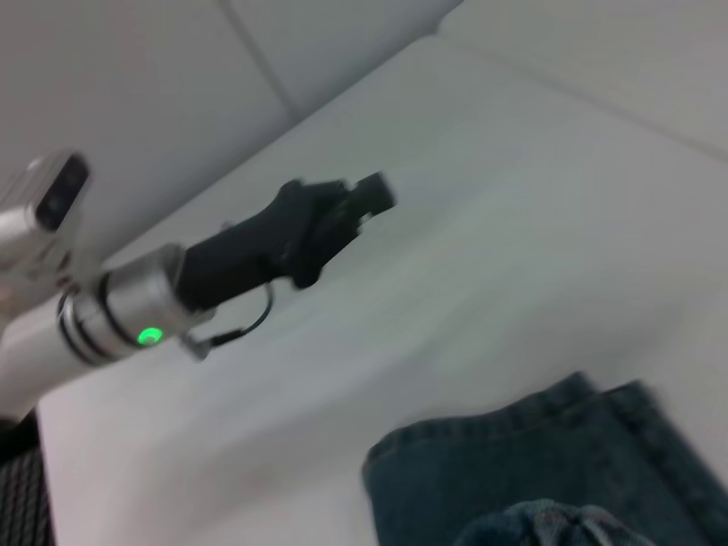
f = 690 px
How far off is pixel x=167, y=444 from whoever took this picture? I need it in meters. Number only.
0.576
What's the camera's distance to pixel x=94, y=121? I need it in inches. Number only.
29.6
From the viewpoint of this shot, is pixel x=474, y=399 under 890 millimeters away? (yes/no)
yes
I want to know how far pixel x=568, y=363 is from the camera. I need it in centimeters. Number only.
45.8
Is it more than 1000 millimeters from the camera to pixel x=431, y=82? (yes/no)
no
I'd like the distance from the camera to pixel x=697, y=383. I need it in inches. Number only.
16.2
